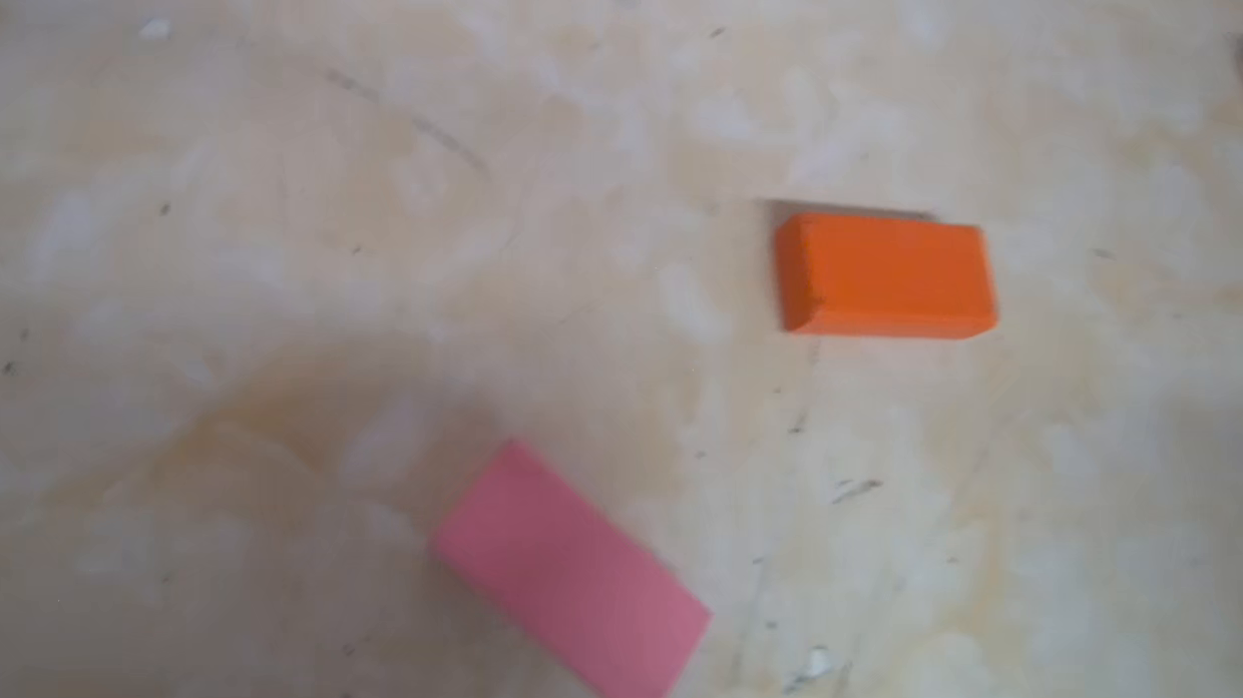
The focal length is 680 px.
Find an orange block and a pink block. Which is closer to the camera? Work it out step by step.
Orange block: at (890, 277), depth ≈ 18.5 cm
Pink block: at (529, 544), depth ≈ 15.1 cm
Comparison: 15.1 < 18.5
Closer to the camera: pink block
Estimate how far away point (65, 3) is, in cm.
16.1
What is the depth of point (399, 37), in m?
0.181
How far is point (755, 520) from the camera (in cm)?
17.7
